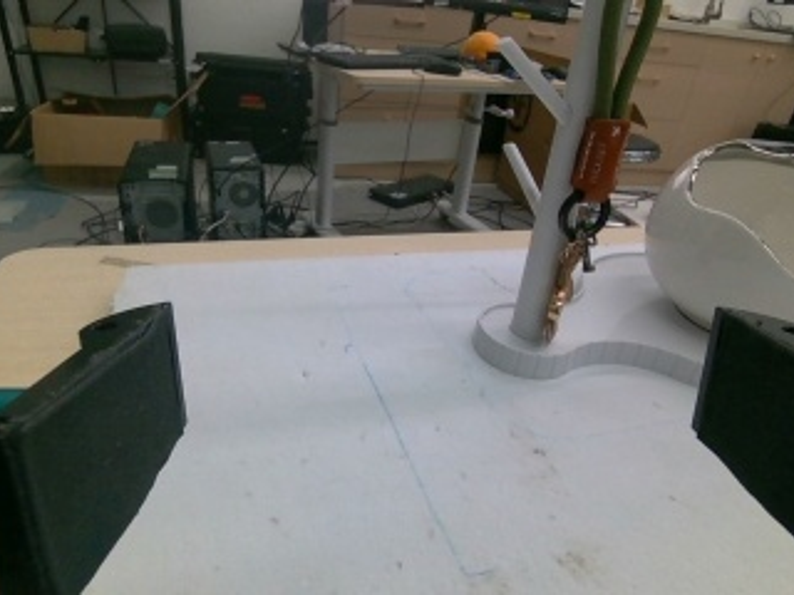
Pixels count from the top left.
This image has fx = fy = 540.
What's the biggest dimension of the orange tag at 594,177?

I'd put the orange tag at 594,177 at 1.4 inches.

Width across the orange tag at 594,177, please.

Probably around 0.7 inches.

